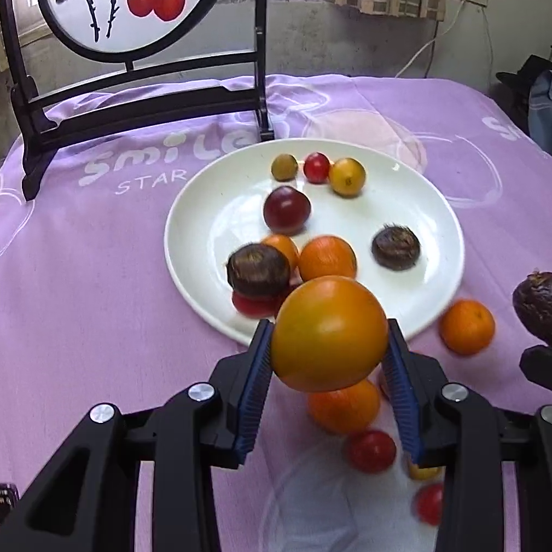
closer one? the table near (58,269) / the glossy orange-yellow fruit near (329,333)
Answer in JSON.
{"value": "glossy orange-yellow fruit"}
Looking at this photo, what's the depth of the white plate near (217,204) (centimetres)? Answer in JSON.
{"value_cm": 31.0}
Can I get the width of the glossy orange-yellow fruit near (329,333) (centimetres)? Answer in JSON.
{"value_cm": 3.6}
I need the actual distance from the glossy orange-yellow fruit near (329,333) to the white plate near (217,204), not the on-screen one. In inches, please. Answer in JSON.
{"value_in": 9.8}
